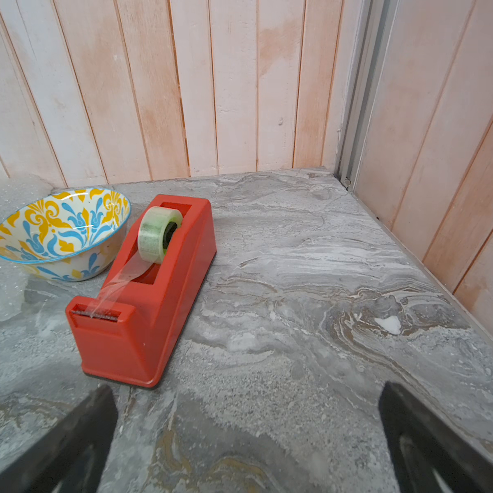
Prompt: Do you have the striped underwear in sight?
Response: No.

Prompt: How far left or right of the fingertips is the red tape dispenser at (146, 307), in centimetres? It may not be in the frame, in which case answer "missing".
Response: Left by 7.6 centimeters.

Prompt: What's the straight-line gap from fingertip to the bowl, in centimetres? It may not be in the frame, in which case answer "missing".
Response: About 31.1 centimeters.

